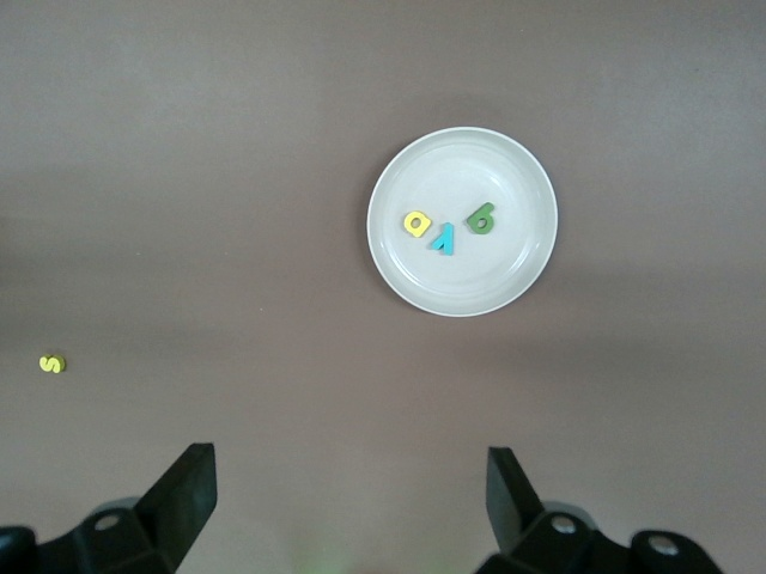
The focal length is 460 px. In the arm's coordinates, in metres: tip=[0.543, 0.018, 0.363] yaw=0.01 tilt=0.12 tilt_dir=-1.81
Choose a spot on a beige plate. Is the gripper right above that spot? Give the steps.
Beige plate: at (395, 256)
Going straight down, the gripper lands at: (382, 269)
Offset right in the image ~ 0.014 m
Offset up in the image ~ 0.012 m
Image right, in the arm's axes = (cos(yaw), sin(yaw)) = (cos(0.01), sin(0.01)) = (1.000, 0.010)
Image up, in the arm's axes = (-sin(yaw), cos(yaw)) = (-0.010, 1.000)
Move = offset right * image right + offset up * image up = 0.014 * (1.000, 0.010) + 0.012 * (-0.010, 1.000) = (0.014, 0.012) m
Target = tip + move = (0.543, 0.018) + (0.014, 0.012) = (0.557, 0.030) m
Length of the move = sqrt(0.014**2 + 0.012**2) = 0.018 m
Lined up (within 0.02 m)? 0.018 < 0.02, so yes
